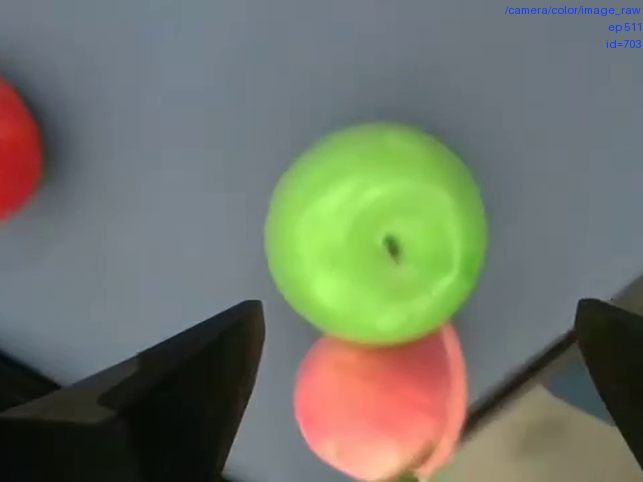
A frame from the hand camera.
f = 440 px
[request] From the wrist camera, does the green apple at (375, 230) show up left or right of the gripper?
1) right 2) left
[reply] 2) left
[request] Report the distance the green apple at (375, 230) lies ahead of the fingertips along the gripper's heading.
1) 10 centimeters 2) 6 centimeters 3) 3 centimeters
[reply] 3) 3 centimeters
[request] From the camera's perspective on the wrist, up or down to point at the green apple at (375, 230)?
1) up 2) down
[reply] 1) up
